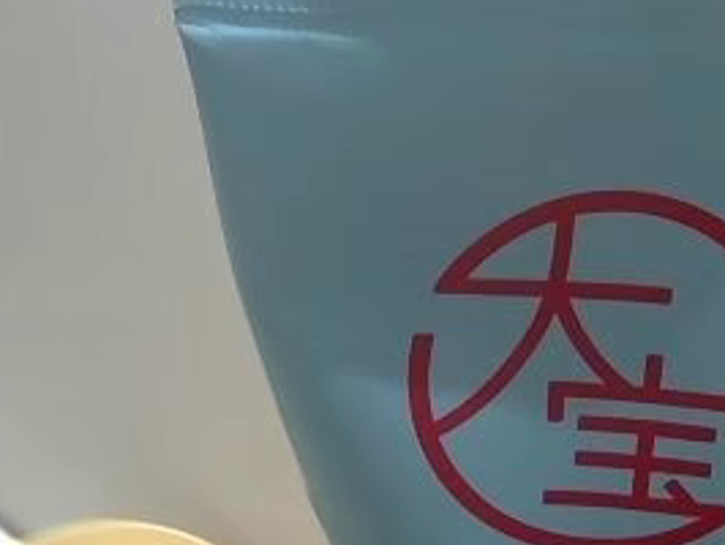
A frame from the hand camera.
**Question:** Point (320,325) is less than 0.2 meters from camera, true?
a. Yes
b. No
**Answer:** a. Yes

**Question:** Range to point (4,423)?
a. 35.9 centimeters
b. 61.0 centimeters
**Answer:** b. 61.0 centimeters

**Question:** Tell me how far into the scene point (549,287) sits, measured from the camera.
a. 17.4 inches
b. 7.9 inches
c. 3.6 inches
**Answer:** c. 3.6 inches

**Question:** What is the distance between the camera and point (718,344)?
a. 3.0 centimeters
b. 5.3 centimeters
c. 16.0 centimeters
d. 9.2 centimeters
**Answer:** d. 9.2 centimeters

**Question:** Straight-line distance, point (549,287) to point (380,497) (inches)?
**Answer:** 1.1 inches

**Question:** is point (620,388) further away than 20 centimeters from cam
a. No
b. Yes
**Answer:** a. No

